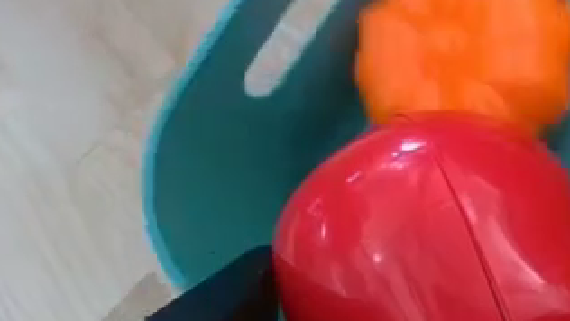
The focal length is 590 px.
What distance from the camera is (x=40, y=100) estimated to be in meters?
0.219

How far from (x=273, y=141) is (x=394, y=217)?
0.069m

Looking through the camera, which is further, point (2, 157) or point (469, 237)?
point (2, 157)

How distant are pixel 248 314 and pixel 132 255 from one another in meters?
0.113

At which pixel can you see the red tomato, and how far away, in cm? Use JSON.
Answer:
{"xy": [441, 300], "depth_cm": 8.1}

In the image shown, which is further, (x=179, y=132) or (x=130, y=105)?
(x=130, y=105)

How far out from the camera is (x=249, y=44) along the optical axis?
133mm

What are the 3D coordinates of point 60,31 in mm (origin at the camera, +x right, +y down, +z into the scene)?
(-77, -45, 224)

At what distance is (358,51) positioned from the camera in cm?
14.3

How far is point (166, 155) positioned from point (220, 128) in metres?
0.016

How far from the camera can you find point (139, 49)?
21.0cm

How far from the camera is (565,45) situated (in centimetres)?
12.5

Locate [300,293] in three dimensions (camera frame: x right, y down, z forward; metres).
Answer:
(0.003, 0.021, 0.093)

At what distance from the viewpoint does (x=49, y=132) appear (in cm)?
21.4

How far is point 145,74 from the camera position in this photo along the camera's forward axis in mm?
206

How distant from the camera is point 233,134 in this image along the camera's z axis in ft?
0.466

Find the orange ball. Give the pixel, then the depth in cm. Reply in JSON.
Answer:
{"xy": [469, 31], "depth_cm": 12.8}
